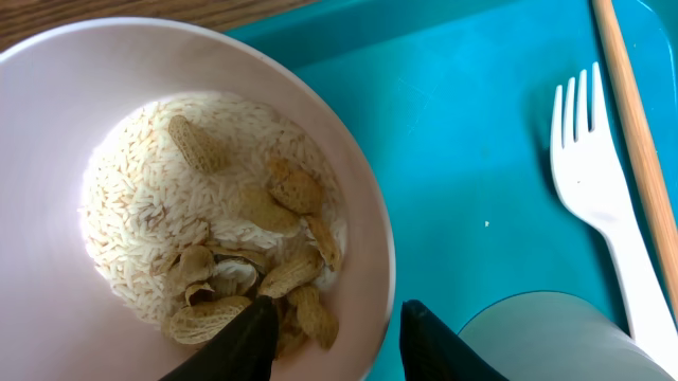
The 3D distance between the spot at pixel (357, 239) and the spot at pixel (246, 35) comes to 7 centimeters.
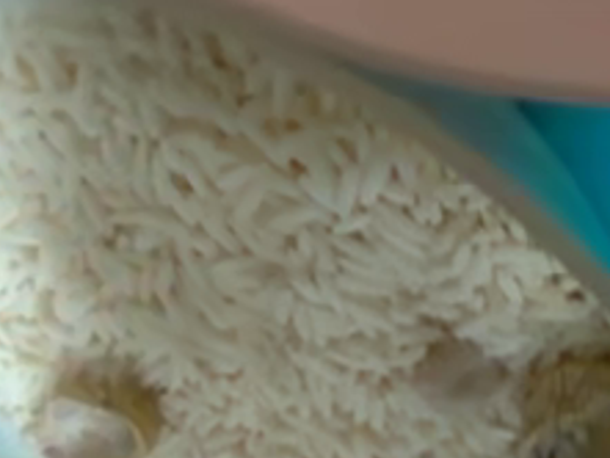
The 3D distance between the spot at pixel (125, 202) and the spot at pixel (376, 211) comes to 3 centimeters.
